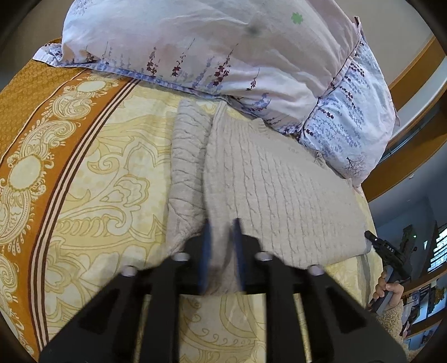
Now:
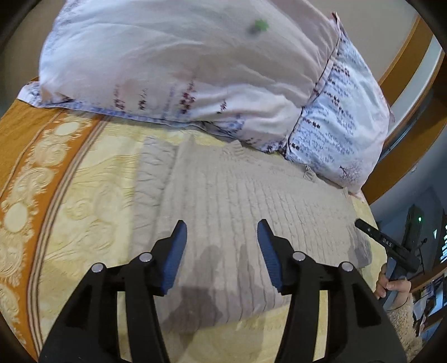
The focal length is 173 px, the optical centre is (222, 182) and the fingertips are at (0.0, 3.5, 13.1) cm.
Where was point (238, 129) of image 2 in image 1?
[263, 108]
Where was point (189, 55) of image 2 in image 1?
[231, 32]
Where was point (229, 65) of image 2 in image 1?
[264, 47]
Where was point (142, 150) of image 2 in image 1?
[177, 112]
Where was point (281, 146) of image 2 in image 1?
[296, 130]
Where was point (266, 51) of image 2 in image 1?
[297, 42]
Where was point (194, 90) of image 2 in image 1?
[229, 65]
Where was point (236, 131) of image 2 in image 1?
[261, 109]
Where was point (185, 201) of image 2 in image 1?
[225, 162]
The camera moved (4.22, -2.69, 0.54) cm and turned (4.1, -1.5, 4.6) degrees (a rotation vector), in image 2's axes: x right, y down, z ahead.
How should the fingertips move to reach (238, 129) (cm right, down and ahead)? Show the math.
Same point in image 1: (263, 108)
Lens distortion: too large to triangulate
Depth ≈ 27.7 cm
Right of the camera ≈ 2.6 cm
Down from the camera ≈ -8.9 cm
From the fingertips = (right, down, depth) − fingertips = (2.6, -8.9, 27.7) − (0.0, 3.5, 13.1) = (2.6, -12.4, 14.6) cm
If I closed now, would that point be between the fingertips? no
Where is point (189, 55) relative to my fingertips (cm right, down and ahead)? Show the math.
Same point in image 1: (231, 32)
Lens distortion: too large to triangulate
Depth ≈ 16.9 cm
Right of the camera ≈ -4.2 cm
Down from the camera ≈ -16.0 cm
From the fingertips = (right, down, depth) − fingertips = (-4.2, -16.0, 16.9) − (0.0, 3.5, 13.1) = (-4.2, -19.5, 3.8) cm
If I closed now, would that point be between the fingertips? no
